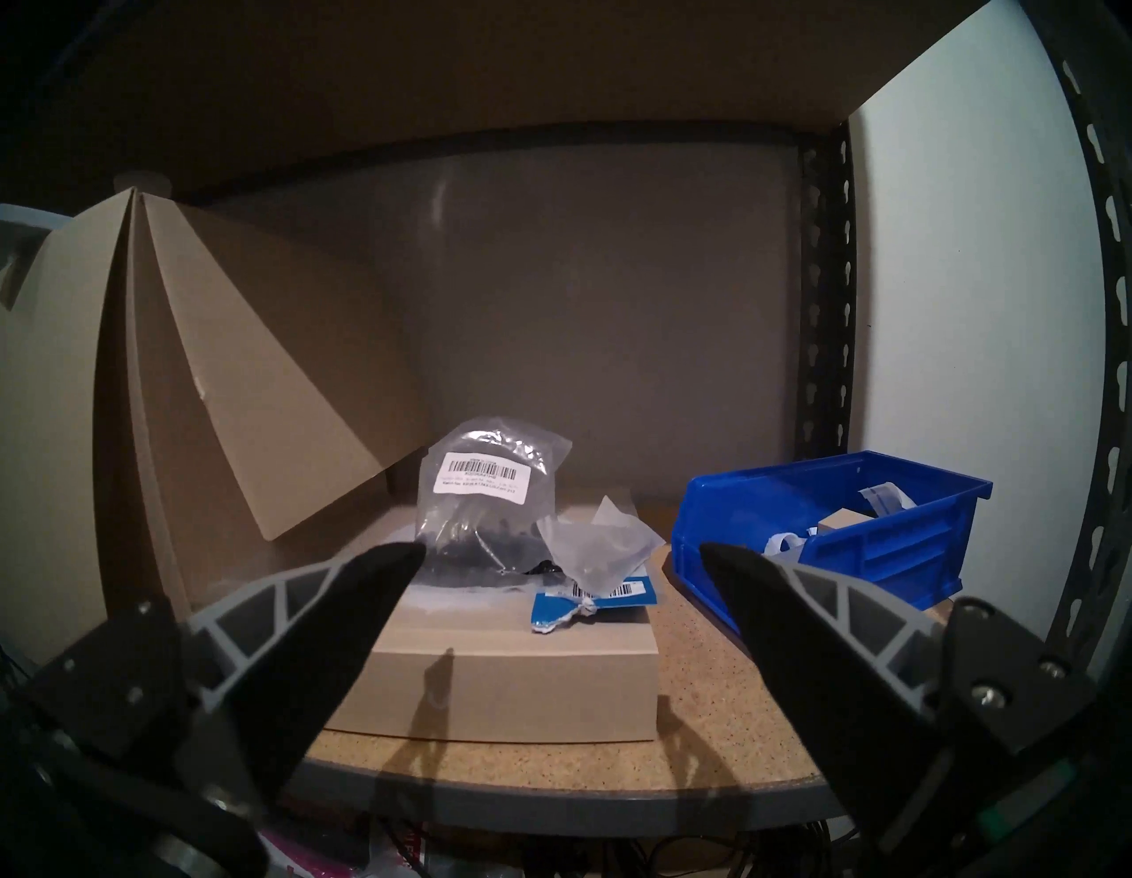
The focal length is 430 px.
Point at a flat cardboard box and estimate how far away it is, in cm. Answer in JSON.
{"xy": [521, 668], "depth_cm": 16.3}
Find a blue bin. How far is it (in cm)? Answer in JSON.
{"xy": [858, 551], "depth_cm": 20.1}
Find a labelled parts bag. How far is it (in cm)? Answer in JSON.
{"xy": [483, 509], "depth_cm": 21.6}
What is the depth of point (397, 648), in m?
0.165
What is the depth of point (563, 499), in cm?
34.1
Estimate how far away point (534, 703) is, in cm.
16.5
